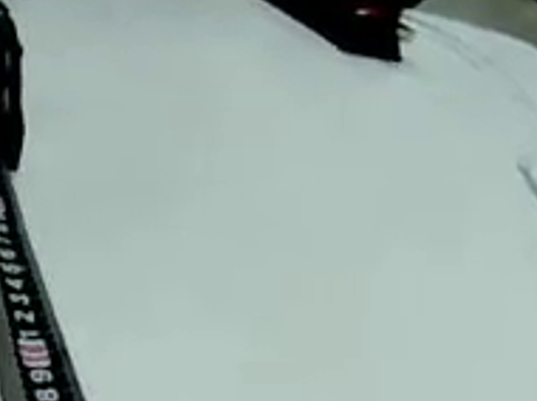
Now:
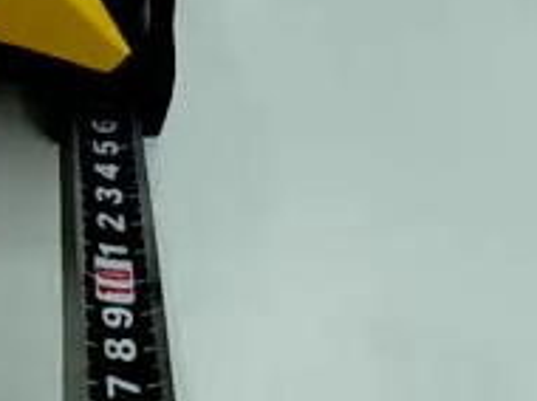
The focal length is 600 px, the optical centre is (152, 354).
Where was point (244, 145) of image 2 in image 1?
[70, 162]
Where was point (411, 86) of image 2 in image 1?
[175, 123]
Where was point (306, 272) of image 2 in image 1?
[112, 215]
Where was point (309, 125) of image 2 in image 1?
[109, 149]
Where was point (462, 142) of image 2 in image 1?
[210, 148]
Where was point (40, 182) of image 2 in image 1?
out of view
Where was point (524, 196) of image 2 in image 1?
[255, 169]
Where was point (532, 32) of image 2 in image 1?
[269, 84]
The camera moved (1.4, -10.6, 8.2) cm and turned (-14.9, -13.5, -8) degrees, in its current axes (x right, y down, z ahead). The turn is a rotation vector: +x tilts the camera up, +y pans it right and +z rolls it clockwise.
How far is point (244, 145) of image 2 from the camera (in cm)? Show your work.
In image 1: (70, 162)
Lens distortion: too large to triangulate
Depth by eye ~ 17.7 cm
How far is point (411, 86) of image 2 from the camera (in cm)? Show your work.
In image 1: (175, 123)
Lens distortion: too large to triangulate
Depth by eye ~ 19.0 cm
